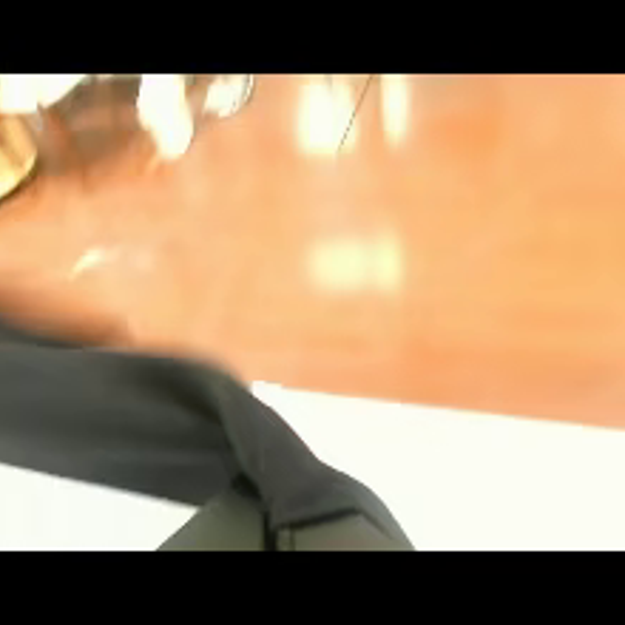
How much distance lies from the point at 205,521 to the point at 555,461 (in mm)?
660

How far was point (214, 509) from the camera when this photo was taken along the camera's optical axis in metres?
0.147

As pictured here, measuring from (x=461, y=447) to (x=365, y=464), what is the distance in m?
0.113

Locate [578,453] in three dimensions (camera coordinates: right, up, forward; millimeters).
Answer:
(287, -153, 722)

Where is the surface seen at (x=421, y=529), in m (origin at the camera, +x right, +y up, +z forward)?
(0.119, -0.236, 0.706)

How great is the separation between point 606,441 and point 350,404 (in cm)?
29.0

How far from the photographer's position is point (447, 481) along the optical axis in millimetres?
735

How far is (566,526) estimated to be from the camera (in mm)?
676

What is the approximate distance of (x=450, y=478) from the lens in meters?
0.736

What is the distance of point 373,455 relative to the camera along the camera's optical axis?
2.544ft

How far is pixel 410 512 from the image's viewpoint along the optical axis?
2.361ft

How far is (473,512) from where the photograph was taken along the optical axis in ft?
2.315

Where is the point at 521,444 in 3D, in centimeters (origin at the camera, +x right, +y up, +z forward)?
(23.4, -14.9, 74.4)

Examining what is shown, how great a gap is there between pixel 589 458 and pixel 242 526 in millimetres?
665

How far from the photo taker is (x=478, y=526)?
2.280 feet

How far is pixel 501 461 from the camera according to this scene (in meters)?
0.736
